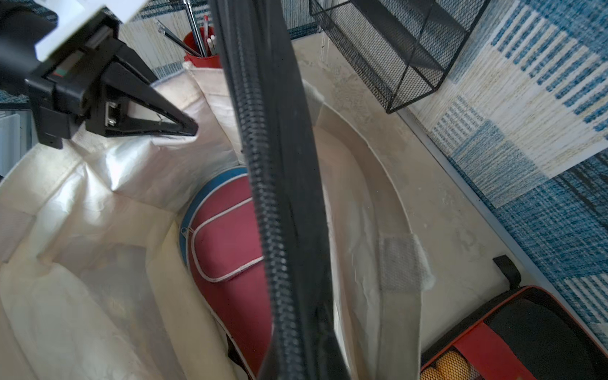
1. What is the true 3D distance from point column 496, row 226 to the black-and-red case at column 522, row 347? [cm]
19.9 cm
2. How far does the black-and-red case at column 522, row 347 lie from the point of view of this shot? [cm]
36.7 cm
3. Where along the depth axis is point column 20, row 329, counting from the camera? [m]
0.174 m
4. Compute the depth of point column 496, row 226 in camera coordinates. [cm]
48.8 cm
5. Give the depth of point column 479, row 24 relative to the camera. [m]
0.402 m
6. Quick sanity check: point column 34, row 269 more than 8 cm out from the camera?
yes
